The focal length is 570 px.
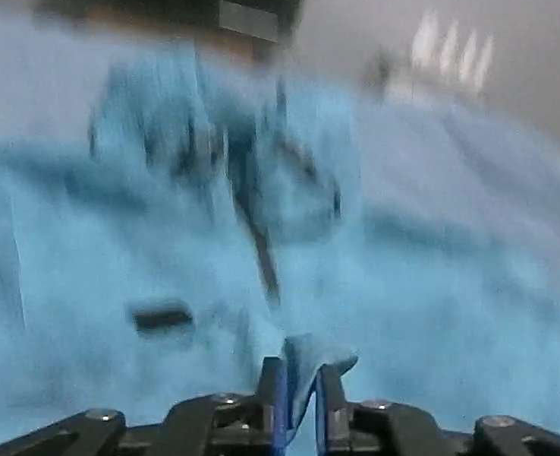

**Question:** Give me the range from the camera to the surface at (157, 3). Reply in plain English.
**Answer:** About 1.75 m from the camera.

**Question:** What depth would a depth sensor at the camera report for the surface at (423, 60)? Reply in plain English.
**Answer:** Somewhere near 2.03 m.

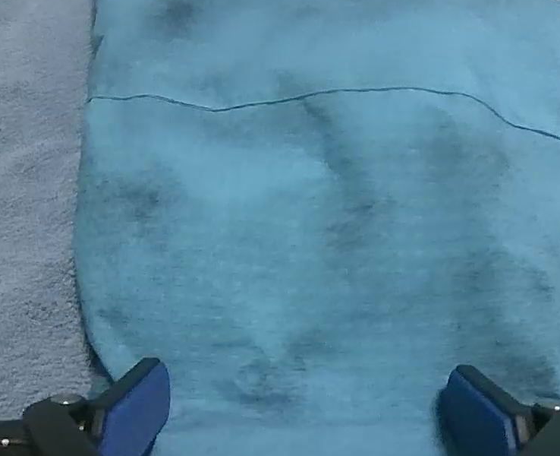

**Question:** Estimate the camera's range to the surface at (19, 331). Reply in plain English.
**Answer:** It's 0.18 m away.

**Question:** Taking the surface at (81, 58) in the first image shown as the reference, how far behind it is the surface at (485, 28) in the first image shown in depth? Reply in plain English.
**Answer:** By about 1.27 m.

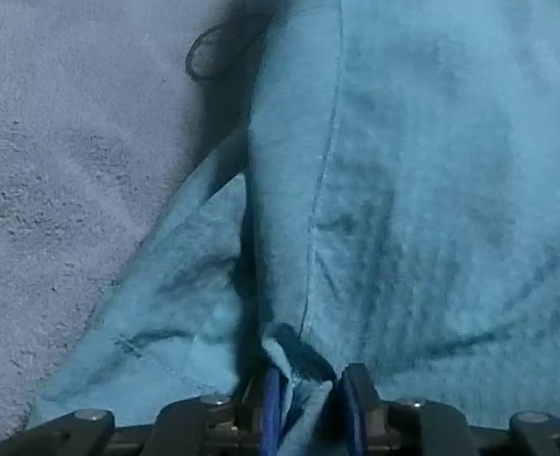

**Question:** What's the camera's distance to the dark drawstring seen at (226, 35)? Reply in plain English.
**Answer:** 0.28 m or so.

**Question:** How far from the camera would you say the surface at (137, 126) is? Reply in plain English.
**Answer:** Somewhere near 0.24 m.

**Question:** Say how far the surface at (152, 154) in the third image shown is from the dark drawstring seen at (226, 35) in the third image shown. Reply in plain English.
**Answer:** Estimated: 0.09 m.

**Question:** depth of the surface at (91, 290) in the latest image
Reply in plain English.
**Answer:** 0.19 m.

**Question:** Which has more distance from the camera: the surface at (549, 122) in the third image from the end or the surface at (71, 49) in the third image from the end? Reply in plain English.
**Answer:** Looks like the surface at (549, 122) in the third image from the end.

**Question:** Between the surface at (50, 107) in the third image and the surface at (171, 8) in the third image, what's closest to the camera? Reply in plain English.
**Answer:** Looks like the surface at (50, 107) in the third image.

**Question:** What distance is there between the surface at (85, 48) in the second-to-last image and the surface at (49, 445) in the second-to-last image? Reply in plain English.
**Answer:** Approximately 0.24 m.

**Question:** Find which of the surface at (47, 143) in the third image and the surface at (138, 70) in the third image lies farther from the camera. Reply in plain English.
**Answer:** That's the surface at (138, 70) in the third image.

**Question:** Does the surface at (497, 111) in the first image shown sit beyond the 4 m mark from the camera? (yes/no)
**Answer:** no

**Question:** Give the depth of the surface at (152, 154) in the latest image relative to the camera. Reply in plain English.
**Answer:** 0.23 m from the camera.

